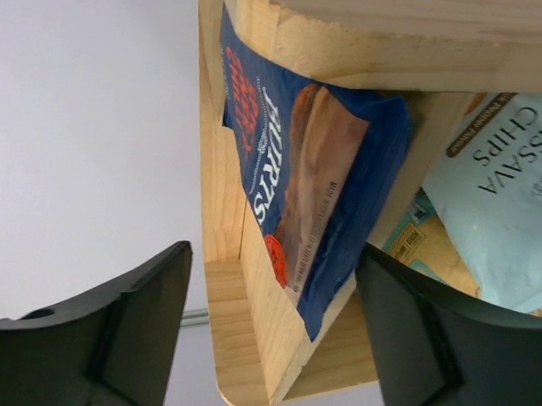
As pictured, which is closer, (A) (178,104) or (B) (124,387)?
(B) (124,387)

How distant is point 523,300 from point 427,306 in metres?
0.205

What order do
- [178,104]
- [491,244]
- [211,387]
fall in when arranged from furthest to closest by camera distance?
[211,387] → [178,104] → [491,244]

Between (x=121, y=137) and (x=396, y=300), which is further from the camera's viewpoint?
(x=121, y=137)

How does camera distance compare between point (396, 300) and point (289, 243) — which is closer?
point (396, 300)

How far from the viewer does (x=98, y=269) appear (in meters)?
0.675

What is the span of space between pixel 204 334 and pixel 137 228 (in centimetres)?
35.8

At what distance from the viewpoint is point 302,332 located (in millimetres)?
237

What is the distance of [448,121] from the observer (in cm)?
10.8

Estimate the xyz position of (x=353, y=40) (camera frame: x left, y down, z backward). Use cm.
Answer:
(-2.1, -4.1, -8.8)

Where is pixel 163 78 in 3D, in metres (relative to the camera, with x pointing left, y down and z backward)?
(0.139, -0.161, -0.448)

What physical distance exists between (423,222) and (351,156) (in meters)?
0.248

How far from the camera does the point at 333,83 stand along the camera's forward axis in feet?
0.323

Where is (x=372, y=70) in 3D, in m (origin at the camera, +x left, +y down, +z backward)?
(-0.028, -0.036, -0.094)

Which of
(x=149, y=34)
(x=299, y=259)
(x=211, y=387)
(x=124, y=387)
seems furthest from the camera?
(x=211, y=387)

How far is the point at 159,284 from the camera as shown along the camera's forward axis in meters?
0.111

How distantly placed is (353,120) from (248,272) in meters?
0.353

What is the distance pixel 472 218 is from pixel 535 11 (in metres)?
0.156

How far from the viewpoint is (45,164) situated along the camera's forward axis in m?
0.490

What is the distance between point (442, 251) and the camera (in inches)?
12.02

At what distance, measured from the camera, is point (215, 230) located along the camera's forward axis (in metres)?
0.431

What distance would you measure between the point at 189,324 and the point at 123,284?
0.809 m

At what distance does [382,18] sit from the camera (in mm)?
92
